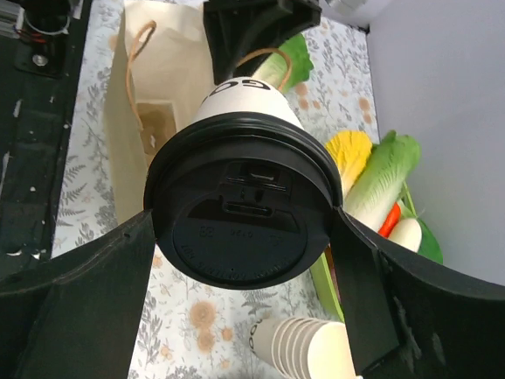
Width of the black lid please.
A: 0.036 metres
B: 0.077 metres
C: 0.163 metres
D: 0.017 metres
B
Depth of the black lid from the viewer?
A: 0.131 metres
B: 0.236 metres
A
